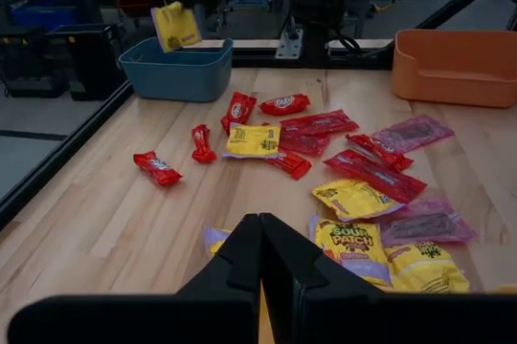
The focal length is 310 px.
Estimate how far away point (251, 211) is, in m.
0.37
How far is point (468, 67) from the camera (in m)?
0.56
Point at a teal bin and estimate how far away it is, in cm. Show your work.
Position in the image: (183, 75)
Edges: (122, 68), (229, 71)
Span in pixels = sqrt((229 - 122)**2 + (71 - 68)**2) = 107 px
Physical span ~ 19.9 cm
Distance = focal length * physical span / span in pixels = 310 * 19.9 / 107 = 57.7 cm
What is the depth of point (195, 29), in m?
0.56
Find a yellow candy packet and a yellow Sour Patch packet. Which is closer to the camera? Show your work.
Yellow candy packet: at (179, 34), depth ~ 56.3 cm
Yellow Sour Patch packet: at (254, 139), depth ~ 45.9 cm
Comparison: 45.9 < 56.3
Closer to the camera: yellow Sour Patch packet
